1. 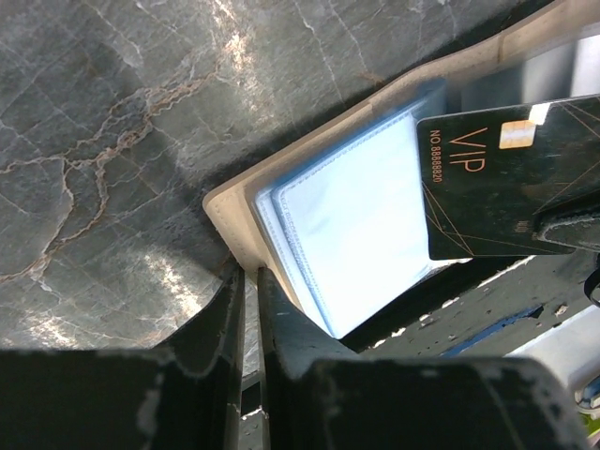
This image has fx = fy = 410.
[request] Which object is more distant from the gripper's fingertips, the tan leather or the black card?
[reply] The tan leather.
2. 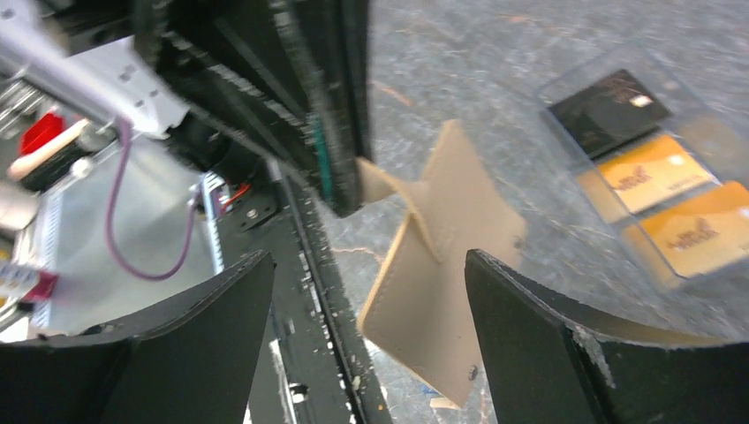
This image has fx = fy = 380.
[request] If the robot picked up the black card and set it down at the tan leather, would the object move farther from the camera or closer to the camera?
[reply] Closer.
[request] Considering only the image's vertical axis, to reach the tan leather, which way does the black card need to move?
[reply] Down.
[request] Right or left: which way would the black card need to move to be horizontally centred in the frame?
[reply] Left.
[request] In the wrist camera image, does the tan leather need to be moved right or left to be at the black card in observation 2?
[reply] Right.
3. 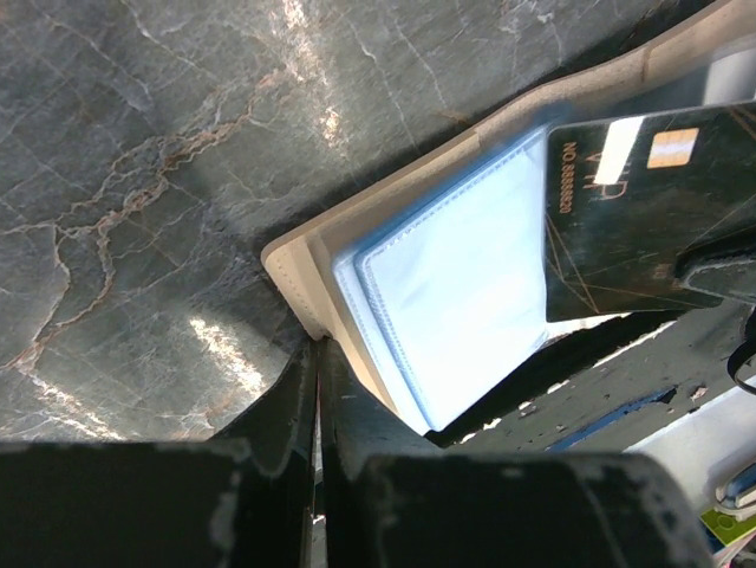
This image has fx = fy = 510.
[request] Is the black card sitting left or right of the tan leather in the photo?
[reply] Right.
